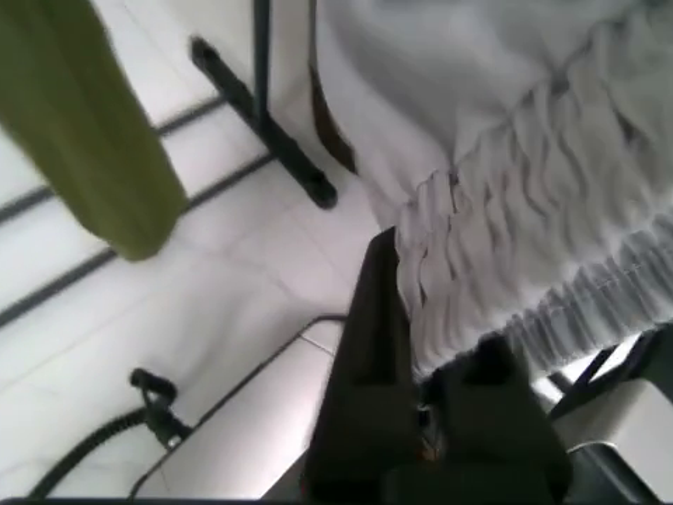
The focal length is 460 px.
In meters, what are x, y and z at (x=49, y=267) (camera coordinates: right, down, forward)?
(-0.428, 0.022, 0.715)

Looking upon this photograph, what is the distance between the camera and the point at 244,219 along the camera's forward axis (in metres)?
0.79

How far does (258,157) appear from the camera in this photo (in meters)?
0.83

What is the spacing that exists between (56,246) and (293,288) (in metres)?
0.36

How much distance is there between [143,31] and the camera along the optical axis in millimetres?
887

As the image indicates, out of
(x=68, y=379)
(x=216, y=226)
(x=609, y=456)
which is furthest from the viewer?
(x=216, y=226)

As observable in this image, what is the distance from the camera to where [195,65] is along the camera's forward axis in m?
0.88

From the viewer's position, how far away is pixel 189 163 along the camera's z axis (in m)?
0.81

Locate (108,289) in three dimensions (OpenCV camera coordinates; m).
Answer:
(-0.342, 0.056, 0.715)

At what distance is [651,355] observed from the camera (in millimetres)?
265

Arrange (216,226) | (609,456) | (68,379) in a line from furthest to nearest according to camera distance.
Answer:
(216,226) > (68,379) > (609,456)

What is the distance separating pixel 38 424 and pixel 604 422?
0.69m

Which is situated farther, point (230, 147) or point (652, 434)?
point (230, 147)

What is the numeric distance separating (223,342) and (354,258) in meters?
0.25

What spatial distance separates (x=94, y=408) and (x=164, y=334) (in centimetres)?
13.3

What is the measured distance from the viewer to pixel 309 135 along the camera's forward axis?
86.0 cm

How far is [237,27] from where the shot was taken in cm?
92.3

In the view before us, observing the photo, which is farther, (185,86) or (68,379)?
(185,86)

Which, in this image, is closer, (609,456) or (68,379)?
(609,456)

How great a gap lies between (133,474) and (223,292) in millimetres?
278

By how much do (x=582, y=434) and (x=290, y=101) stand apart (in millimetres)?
769

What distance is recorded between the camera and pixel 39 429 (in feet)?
2.11

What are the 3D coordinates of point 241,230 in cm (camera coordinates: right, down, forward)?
(-15.6, -3.6, 78.0)
